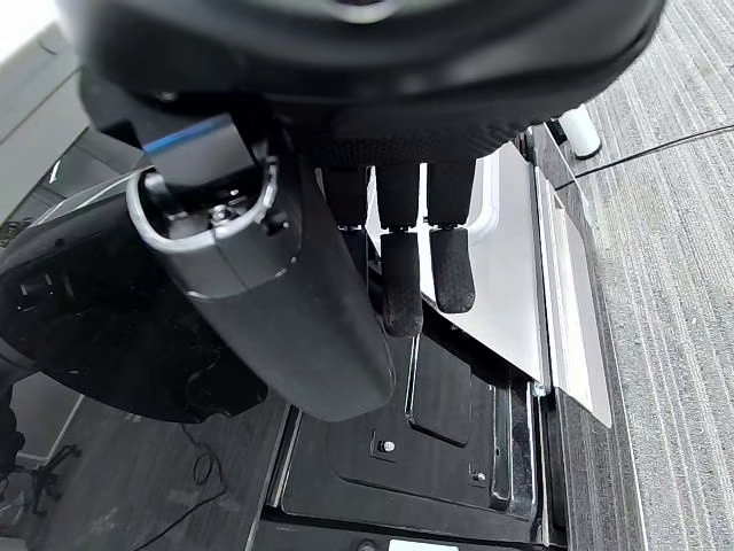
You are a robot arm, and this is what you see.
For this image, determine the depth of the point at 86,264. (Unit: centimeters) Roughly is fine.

It's about 10 centimeters away.

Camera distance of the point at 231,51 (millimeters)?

Its depth is about 40 millimeters.

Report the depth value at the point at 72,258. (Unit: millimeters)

94 millimeters.

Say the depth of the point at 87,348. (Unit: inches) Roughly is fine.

The depth is 4 inches.

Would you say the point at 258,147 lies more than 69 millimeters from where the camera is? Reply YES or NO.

NO

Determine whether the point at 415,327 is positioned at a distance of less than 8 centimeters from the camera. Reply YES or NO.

NO

